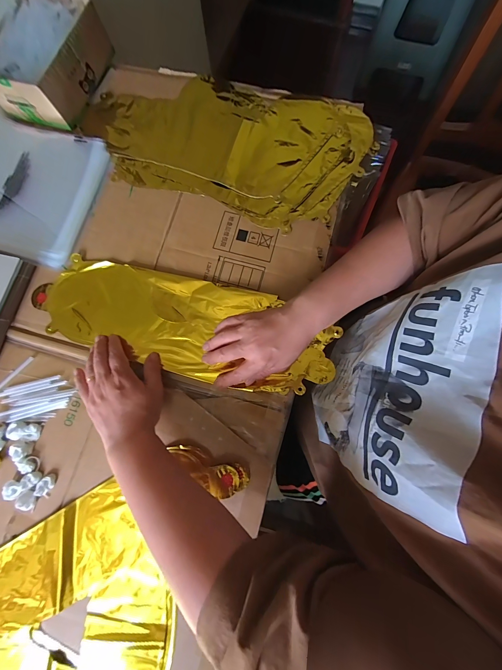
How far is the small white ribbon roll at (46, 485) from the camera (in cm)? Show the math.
Opposite edges: (53, 473), (37, 497)
Physical size ≈ 3.7 cm
Size in the image = √((53 − 37)² + (497 − 473)²) = 29 px
Focal length ≈ 270 px
Distance = focal length × physical size ÷ size in the image = 270 × 3.7 ÷ 29 = 34.4 cm
